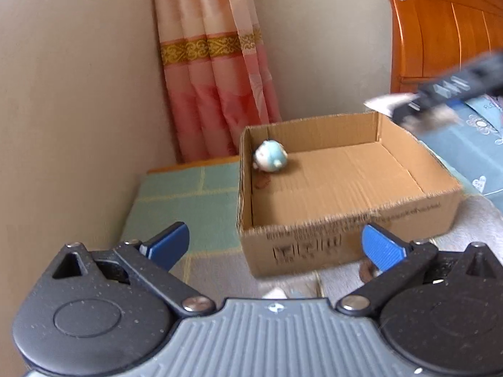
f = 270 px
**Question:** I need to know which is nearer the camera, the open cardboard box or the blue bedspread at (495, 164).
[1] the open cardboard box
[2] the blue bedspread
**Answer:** 1

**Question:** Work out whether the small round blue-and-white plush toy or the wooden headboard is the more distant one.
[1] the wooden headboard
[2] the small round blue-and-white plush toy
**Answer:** 1

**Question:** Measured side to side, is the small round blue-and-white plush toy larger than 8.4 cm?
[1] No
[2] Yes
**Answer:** 1

